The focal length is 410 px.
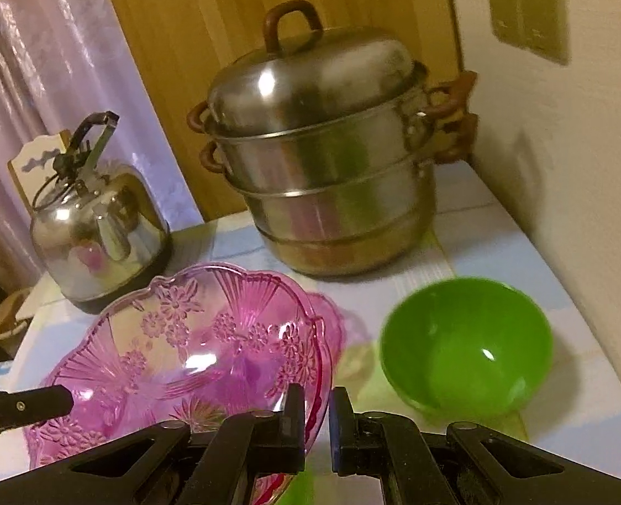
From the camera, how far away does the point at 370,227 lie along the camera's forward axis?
47.0cm

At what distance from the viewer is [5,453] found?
42.1 centimetres

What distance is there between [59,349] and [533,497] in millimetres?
698

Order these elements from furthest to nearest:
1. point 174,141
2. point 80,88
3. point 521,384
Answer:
1. point 80,88
2. point 174,141
3. point 521,384

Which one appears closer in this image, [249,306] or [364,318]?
[249,306]

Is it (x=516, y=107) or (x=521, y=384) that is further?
(x=516, y=107)

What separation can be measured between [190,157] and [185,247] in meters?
0.16

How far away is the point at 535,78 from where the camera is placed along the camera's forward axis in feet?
1.30

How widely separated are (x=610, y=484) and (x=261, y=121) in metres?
0.42

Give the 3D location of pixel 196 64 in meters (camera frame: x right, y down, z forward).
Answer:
(-0.179, -0.301, 0.594)

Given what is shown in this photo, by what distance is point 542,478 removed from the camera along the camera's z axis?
0.187 ft

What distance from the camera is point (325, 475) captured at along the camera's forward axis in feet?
1.09

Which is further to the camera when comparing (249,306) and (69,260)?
(69,260)

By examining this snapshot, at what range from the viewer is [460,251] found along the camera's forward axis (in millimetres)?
521

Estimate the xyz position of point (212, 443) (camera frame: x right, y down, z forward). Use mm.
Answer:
(-20, 39, 77)

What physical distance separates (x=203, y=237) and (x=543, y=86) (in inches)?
23.06

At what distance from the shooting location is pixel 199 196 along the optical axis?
73.6 cm

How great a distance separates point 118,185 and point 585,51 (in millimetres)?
625

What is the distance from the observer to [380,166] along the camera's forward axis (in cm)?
42.9

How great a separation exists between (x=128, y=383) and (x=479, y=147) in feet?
2.07

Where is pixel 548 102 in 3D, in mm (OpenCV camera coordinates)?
(260, -172, 381)

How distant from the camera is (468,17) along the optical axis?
0.52m

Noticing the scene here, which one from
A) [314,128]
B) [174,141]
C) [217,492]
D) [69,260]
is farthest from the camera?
[174,141]
